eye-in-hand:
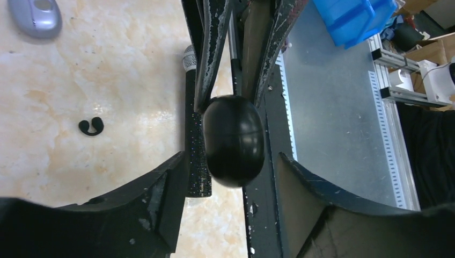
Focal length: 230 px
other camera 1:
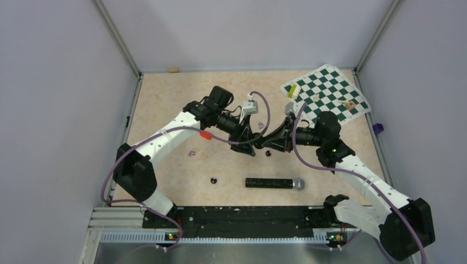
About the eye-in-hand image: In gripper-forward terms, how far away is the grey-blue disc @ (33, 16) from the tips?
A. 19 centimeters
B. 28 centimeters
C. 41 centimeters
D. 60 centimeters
A. 19 centimeters
